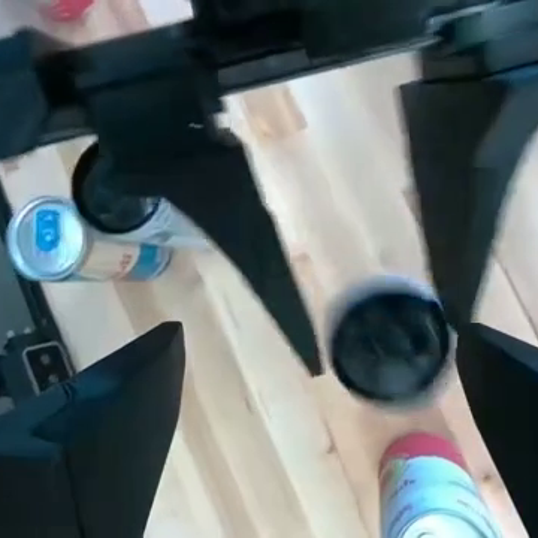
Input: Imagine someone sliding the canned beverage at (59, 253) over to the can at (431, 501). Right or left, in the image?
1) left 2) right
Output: 2
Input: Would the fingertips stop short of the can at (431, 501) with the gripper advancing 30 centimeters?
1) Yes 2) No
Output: 2
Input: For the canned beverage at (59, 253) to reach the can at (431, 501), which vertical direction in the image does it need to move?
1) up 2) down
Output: 2
